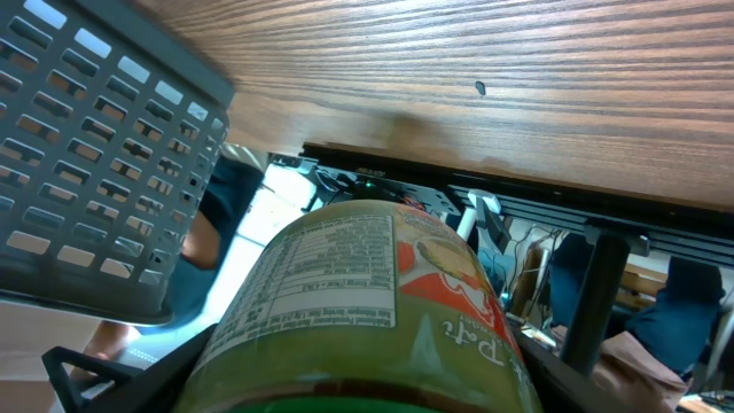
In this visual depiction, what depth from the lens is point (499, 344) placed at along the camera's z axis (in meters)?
0.068

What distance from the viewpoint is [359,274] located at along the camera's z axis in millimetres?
72

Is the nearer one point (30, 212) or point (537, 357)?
point (537, 357)

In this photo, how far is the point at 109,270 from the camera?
1.150 ft

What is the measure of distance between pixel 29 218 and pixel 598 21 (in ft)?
1.376

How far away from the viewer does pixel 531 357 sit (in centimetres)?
7.5

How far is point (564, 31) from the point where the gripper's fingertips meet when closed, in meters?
0.167

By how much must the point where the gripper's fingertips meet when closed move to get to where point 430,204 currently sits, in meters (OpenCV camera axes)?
(0.077, -0.035, 0.332)

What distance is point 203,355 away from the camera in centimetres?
7.2

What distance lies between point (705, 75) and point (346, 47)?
19.8cm

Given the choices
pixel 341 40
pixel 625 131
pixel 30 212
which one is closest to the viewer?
pixel 625 131

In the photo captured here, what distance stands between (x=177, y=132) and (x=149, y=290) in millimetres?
166

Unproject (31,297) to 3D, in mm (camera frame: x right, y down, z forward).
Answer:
(-265, 74, 294)

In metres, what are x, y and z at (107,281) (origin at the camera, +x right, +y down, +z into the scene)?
(-0.240, 0.071, 0.345)

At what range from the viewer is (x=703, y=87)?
0.167m

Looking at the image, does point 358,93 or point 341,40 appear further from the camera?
point 358,93

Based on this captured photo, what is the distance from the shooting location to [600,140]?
0.234 metres

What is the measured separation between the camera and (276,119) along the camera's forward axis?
0.486m

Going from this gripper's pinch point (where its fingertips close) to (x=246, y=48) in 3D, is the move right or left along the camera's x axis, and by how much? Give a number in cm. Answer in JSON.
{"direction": "left", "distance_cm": 10.5}

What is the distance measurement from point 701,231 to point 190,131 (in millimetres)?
454

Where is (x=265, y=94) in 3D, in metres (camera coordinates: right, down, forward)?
(-0.110, -0.124, 0.416)

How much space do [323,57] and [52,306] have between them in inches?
12.02

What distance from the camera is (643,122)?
0.664ft

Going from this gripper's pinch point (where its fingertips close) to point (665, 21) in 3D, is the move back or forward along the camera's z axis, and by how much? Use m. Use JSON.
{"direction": "forward", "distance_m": 0.051}

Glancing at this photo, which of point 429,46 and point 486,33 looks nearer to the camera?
point 486,33

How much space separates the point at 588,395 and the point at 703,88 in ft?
0.590

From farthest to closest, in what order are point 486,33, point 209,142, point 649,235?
1. point 209,142
2. point 649,235
3. point 486,33
